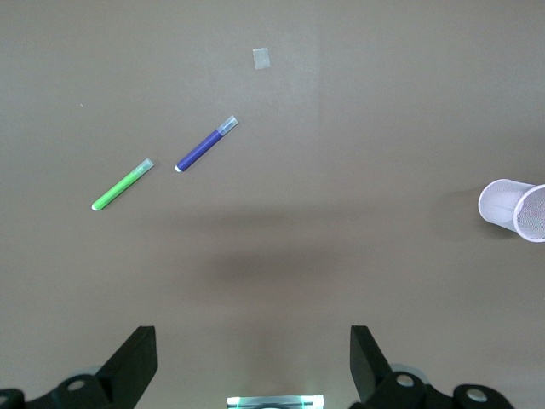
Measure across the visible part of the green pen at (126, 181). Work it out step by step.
True size ≈ 13.6 cm
Endpoints: (93, 210), (151, 161)
Size in pixels = √((151 − 93)² + (210 − 161)²) = 76 px
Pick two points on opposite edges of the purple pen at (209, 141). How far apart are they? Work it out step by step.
True size ≈ 13.4 cm
Endpoints: (176, 170), (235, 119)
Size in pixels = √((235 − 176)² + (170 − 119)²) = 78 px
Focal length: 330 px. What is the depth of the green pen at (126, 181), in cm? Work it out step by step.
Depth = focal length × true size ÷ size in pixels = 330 × 13.6 ÷ 76 = 59.1 cm
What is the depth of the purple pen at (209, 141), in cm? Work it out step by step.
Depth = focal length × true size ÷ size in pixels = 330 × 13.4 ÷ 78 = 56.7 cm
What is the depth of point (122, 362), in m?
0.117
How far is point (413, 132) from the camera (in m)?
0.557
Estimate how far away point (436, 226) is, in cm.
59.1
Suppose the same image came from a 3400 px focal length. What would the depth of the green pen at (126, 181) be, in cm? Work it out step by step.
Depth = focal length × true size ÷ size in pixels = 3400 × 13.6 ÷ 76 = 608.4 cm
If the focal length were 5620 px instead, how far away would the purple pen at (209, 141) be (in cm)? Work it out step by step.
Depth = focal length × true size ÷ size in pixels = 5620 × 13.4 ÷ 78 = 965.5 cm
